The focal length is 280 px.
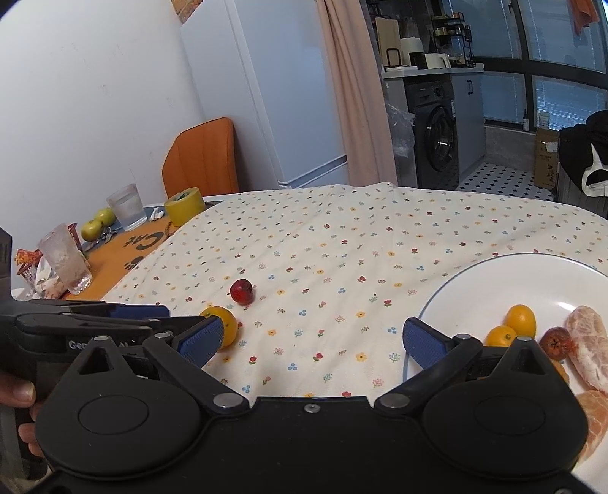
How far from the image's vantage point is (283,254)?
336 millimetres

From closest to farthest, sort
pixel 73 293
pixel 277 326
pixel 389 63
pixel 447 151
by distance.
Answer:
pixel 277 326 < pixel 73 293 < pixel 389 63 < pixel 447 151

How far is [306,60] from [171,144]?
73.2 cm

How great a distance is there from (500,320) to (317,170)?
99.2 centimetres

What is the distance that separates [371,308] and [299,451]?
20.2 cm

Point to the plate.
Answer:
[475, 281]

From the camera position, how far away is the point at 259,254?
0.353 metres

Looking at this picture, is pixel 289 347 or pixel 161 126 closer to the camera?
pixel 289 347

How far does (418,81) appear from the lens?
1289mm

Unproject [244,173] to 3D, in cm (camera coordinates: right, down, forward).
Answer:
(-29.0, -32.9, 115.1)

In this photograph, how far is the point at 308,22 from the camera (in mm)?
825

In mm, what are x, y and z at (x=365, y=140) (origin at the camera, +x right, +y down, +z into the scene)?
(222, -466, 1115)

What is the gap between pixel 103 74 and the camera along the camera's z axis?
810mm

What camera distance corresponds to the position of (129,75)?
900 mm

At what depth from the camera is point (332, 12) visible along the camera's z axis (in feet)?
2.713

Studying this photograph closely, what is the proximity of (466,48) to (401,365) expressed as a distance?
2.721 meters

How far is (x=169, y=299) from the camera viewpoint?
0.317m

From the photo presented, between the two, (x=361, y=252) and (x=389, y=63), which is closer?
(x=361, y=252)
